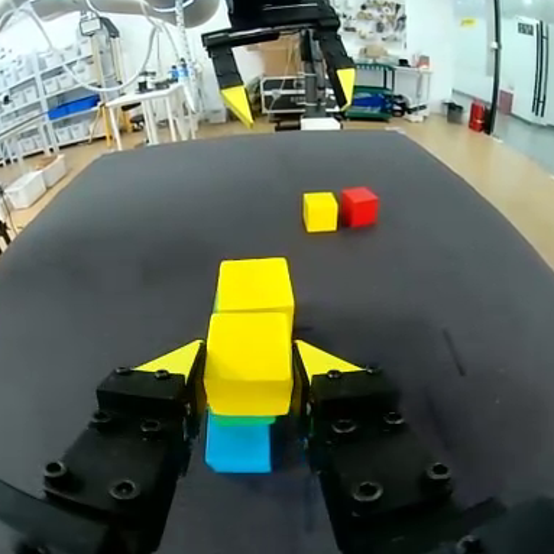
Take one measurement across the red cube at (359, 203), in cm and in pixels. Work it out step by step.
Real span ~ 4.0 cm
Opposite edges: (359, 188), (359, 226)
Span in pixels = 226 - 188 = 38 px
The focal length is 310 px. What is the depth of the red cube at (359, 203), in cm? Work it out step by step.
Distance from the camera = focal length * real span / span in pixels = 310 * 4.0 / 38 = 32.6 cm
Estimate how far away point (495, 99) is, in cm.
299.5
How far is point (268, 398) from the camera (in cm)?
9.0
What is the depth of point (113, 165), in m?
0.540
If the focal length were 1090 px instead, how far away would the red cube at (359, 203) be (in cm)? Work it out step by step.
Distance from the camera = focal length * real span / span in pixels = 1090 * 4.0 / 38 = 114.7 cm
